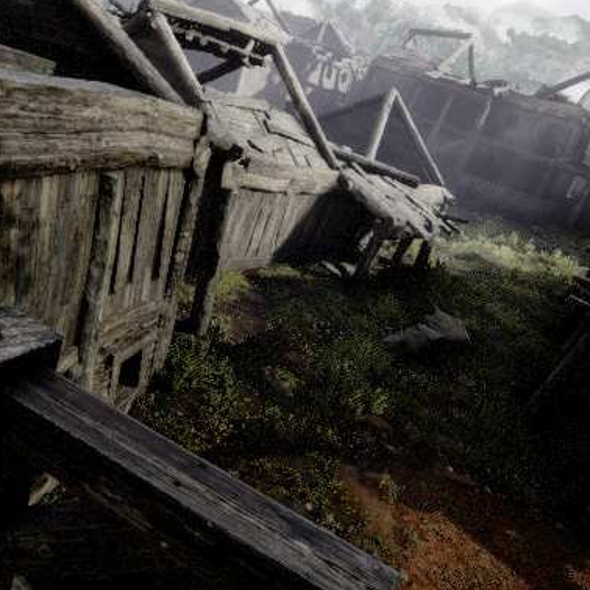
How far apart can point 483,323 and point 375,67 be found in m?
27.0

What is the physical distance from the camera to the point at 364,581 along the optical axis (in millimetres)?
1347

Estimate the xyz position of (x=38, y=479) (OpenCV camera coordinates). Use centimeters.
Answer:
(-319, 228, 599)

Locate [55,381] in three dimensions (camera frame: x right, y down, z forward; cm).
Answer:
(-79, 28, 157)

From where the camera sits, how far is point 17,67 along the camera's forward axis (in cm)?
625

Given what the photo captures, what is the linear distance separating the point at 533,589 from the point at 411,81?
1363 inches

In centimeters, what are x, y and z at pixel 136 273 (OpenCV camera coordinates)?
(-223, -30, 675)

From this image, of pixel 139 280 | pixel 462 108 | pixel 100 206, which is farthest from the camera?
pixel 462 108

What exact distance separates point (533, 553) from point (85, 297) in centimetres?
807

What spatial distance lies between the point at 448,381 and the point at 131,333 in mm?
8509

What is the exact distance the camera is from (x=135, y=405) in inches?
330

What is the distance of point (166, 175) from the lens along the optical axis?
6.71 meters

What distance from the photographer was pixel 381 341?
1362cm

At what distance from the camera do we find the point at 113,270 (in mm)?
6131

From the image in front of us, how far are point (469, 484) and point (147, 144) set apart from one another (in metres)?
8.18

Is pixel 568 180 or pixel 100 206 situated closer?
pixel 100 206

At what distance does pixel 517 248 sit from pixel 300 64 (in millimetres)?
26240

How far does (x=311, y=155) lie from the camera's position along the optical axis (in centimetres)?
1579

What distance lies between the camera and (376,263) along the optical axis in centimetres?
1960

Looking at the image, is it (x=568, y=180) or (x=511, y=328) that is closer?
(x=511, y=328)

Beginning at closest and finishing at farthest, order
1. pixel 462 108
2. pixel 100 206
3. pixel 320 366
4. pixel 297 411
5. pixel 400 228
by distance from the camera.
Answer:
pixel 100 206 → pixel 297 411 → pixel 320 366 → pixel 400 228 → pixel 462 108

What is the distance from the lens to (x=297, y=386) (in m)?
10.6

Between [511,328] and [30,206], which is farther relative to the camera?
[511,328]
